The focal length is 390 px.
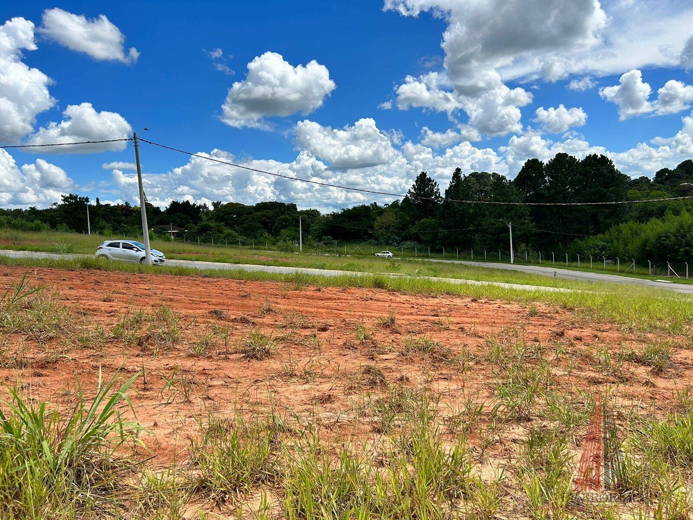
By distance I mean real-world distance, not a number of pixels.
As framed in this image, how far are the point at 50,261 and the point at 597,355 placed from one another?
18672 mm

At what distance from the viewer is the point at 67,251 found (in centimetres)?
2516

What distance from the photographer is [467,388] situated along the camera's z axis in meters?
3.95

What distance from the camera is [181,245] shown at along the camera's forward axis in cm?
4544

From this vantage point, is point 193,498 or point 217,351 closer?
point 193,498

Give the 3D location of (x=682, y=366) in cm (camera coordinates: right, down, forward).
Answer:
(423, 134, 496)

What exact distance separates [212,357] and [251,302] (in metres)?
4.03

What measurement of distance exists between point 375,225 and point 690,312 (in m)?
65.6

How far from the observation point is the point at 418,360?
4.87 m

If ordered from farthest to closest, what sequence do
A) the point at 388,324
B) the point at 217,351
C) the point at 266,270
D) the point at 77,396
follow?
the point at 266,270 > the point at 388,324 > the point at 217,351 > the point at 77,396

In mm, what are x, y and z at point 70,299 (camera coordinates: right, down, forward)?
(-5229, 743, 7480)

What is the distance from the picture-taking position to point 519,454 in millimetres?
2734

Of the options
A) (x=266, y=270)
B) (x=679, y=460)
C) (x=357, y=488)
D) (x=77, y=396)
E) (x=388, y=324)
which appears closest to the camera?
(x=357, y=488)

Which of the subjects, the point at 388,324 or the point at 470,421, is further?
the point at 388,324

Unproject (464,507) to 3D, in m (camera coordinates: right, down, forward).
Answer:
(0.66, 1.39, 2.21)

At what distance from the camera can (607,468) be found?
8.55ft

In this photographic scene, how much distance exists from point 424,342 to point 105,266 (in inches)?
576

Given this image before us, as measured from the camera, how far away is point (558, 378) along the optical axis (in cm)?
429

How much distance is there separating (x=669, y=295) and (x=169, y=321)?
1847cm

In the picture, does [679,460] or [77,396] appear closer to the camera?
[679,460]

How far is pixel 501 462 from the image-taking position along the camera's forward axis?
2.67 m

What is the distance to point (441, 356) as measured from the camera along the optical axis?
5.05m

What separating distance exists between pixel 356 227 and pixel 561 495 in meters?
72.7
